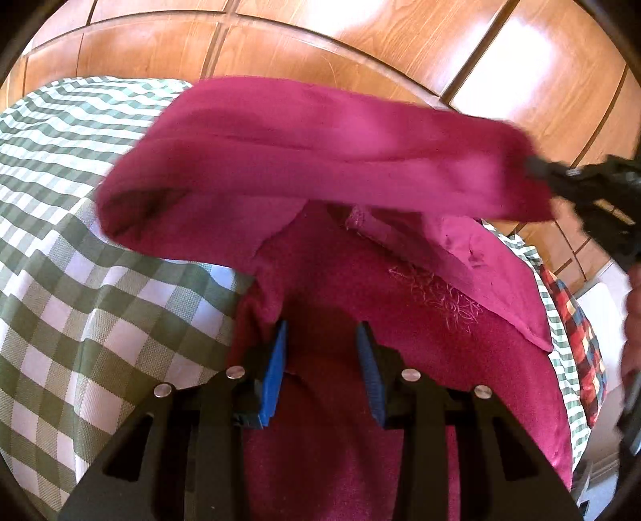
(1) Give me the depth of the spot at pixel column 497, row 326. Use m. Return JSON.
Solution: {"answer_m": 0.178}
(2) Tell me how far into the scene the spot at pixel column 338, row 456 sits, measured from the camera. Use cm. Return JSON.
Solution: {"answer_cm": 8.4}
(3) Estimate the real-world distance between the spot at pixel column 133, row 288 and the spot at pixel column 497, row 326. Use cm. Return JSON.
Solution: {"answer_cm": 26.6}
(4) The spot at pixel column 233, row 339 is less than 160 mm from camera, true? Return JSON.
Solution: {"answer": true}
